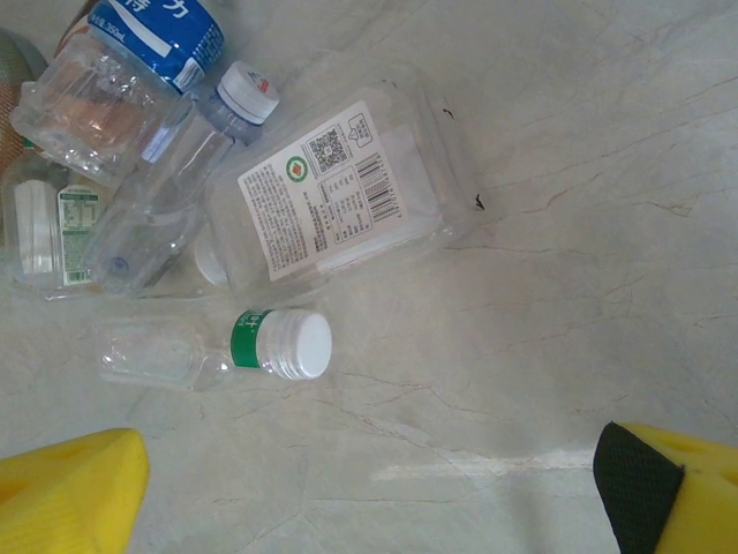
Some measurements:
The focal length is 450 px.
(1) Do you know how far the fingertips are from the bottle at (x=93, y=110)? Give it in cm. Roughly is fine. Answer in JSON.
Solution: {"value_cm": 26}
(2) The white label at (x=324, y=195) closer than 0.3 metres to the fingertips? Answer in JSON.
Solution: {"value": true}
